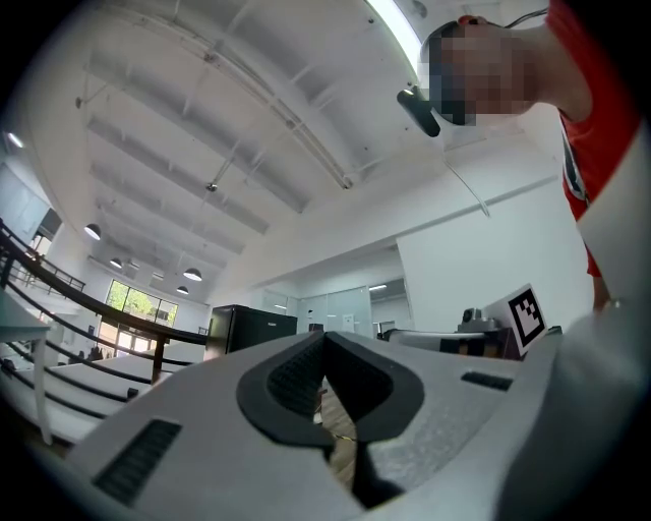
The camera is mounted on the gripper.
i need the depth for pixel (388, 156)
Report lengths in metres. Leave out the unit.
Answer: 2.12
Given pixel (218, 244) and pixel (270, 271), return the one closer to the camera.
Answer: pixel (270, 271)
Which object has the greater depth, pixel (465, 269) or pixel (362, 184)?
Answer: pixel (362, 184)
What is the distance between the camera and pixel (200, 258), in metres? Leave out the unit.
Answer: 4.63
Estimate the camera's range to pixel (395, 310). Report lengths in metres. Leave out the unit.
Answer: 3.84
